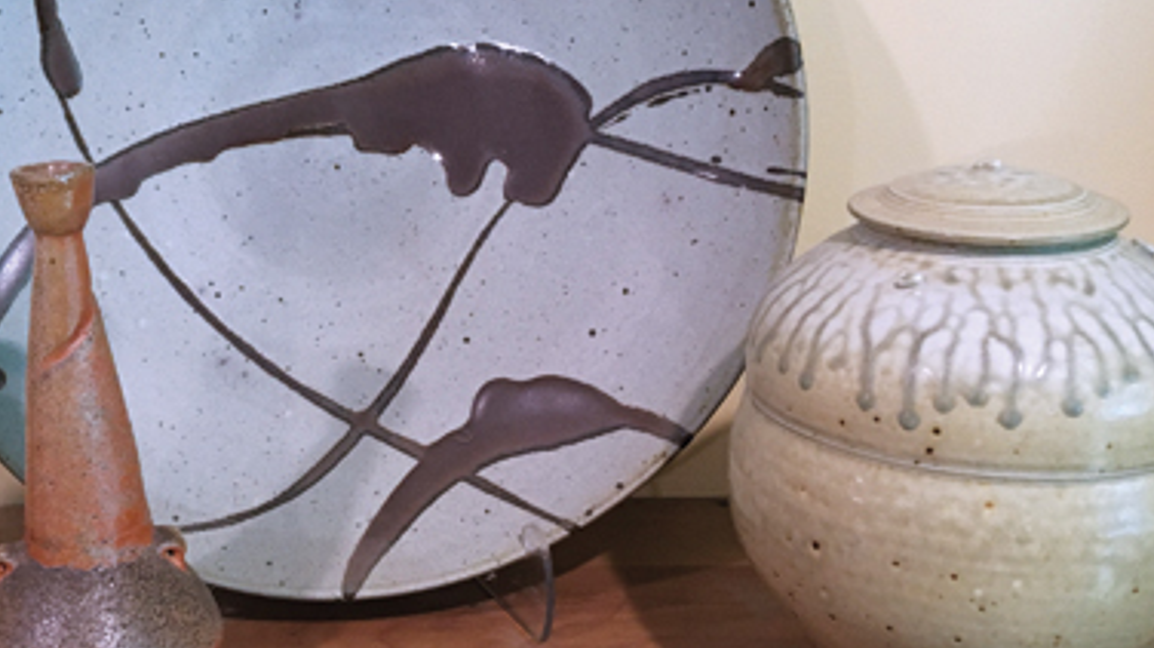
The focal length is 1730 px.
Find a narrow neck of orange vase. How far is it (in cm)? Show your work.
Location: (75, 394)
Edges: (50, 164), (90, 566)
Size in pixels = sqrt((90 - 50)^2 + (566 - 164)^2) = 404 px
Real size: about 15.5 cm
Distance = focal length * real size / size in pixels = 1730 * 15.5 / 404 = 66.4 cm
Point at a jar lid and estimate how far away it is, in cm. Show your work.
Location: (989, 207)
Edges: (851, 201), (1127, 213)
Size in pixels = sqrt((1127 - 851)^2 + (213 - 201)^2) = 276 px
Real size: about 10.3 cm
Distance = focal length * real size / size in pixels = 1730 * 10.3 / 276 = 64.6 cm
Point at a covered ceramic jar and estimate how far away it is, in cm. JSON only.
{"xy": [989, 459], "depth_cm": 60.8}
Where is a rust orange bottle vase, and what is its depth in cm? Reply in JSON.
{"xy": [84, 532], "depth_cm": 66.4}
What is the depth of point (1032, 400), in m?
0.604
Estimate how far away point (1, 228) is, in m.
0.798
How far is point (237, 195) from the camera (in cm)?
81.8
